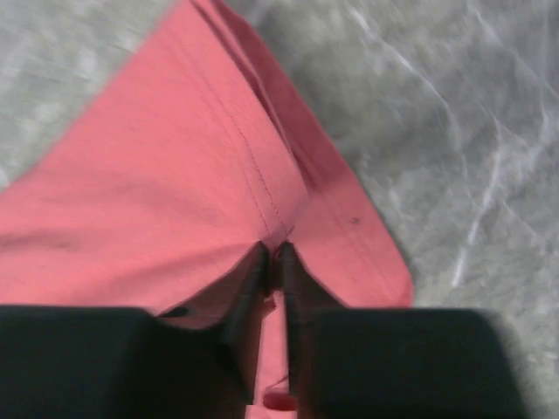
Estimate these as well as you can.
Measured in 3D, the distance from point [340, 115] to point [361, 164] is 28 mm.
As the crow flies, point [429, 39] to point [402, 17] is 16 mm.
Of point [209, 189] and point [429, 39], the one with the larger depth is point [209, 189].
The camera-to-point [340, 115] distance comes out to 174 mm.
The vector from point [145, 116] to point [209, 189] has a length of 52 mm.
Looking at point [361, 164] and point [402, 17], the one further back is point [361, 164].
